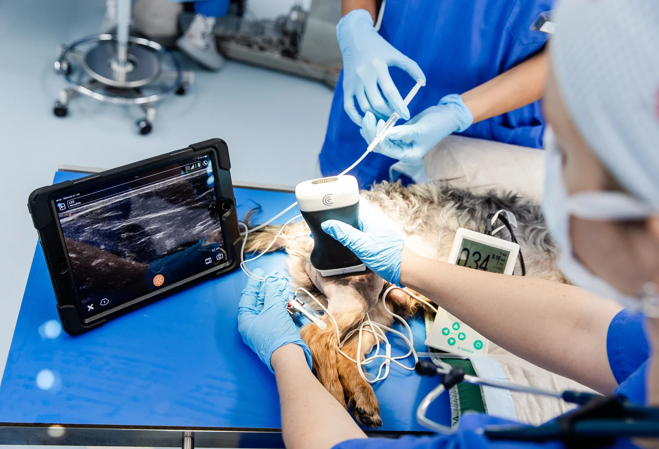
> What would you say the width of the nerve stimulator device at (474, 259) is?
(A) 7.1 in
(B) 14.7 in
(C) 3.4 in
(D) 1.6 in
C
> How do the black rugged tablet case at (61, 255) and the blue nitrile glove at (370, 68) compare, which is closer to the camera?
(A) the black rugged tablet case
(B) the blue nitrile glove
A
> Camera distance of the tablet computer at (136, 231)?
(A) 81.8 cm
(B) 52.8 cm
A
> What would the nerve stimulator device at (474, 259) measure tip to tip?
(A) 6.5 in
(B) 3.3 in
A
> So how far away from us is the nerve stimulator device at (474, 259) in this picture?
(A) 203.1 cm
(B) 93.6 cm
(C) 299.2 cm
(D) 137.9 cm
B
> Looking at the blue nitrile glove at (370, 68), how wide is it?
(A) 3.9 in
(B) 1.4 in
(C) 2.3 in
A
